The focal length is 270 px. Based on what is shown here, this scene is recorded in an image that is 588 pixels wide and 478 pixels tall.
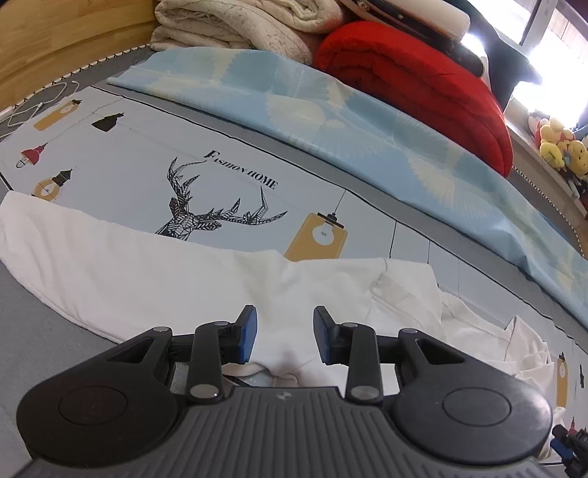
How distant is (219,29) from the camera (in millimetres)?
542

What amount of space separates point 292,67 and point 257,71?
7.8cm

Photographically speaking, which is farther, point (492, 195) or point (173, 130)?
point (492, 195)

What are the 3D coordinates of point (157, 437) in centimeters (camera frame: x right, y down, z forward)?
(-2.7, 4.0, 4.2)

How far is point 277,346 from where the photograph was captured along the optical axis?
0.259m

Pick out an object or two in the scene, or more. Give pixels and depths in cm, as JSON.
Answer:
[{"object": "printed sheet", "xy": [228, 147], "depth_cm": 42.6}]

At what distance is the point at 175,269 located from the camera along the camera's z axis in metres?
0.280

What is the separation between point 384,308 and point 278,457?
0.917ft

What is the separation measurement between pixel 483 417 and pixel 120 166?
45.4 centimetres

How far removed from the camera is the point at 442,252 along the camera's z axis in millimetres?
409

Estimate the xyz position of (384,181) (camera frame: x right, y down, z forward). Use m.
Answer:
(0.174, -0.115, 0.463)

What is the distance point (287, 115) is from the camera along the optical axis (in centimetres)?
48.1

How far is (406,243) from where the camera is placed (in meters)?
0.397

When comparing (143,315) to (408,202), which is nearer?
(143,315)

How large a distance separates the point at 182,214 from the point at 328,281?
197 mm

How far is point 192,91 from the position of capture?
0.494 m

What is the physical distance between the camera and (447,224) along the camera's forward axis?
45.7 centimetres

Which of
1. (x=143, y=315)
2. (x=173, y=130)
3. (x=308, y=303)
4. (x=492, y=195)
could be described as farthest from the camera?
(x=492, y=195)
